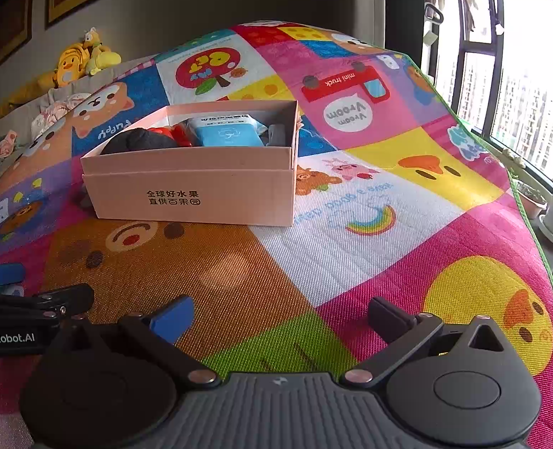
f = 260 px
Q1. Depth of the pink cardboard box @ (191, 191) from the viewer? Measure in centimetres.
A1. Around 20.1 cm.

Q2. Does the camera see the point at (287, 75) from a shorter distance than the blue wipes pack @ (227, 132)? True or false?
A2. false

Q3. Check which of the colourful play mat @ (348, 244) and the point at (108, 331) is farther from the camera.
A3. The colourful play mat @ (348, 244), I'd say.

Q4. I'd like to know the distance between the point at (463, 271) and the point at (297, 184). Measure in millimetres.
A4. Estimated: 178 mm.

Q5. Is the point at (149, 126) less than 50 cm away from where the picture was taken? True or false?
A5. true

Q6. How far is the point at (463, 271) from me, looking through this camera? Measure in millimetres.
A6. Close to 163 mm.

